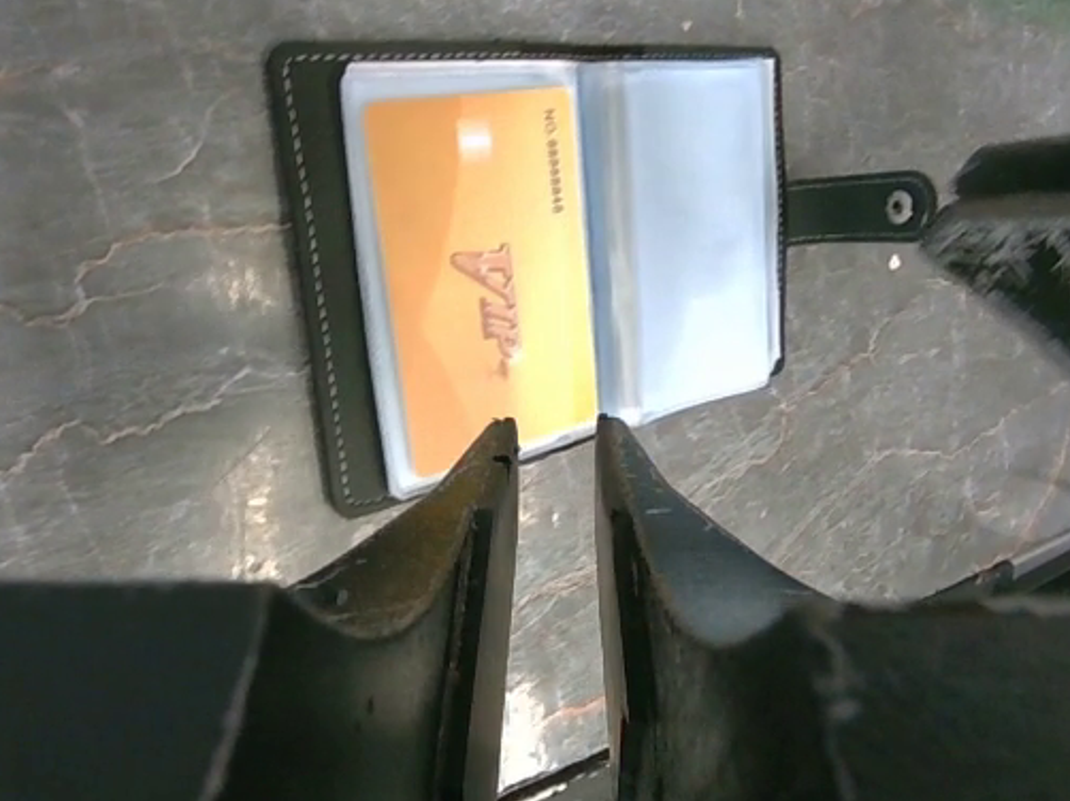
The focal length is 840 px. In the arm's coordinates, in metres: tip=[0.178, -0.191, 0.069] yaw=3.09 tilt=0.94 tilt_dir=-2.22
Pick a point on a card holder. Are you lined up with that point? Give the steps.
Card holder: at (676, 145)
Where the gripper would land, going straight down: (412, 396)
Offset right in the image: about 0.075 m
Offset up in the image: about 0.059 m
Image right, in the arm's axes = (cos(yaw), sin(yaw)) = (cos(3.09), sin(3.09)) = (-0.999, 0.052)
Image up, in the arm's axes = (-sin(yaw), cos(yaw)) = (-0.052, -0.999)
Move = offset right * image right + offset up * image up = 0.075 * (-0.999, 0.052) + 0.059 * (-0.052, -0.999) = (-0.078, -0.055) m
Target = tip + move = (0.178, -0.191) + (-0.078, -0.055) = (0.100, -0.246) m
Length of the move = sqrt((-0.078)^2 + (-0.055)^2) = 0.095 m
Lined up (within 0.02 m)? 0.095 >= 0.02, so no
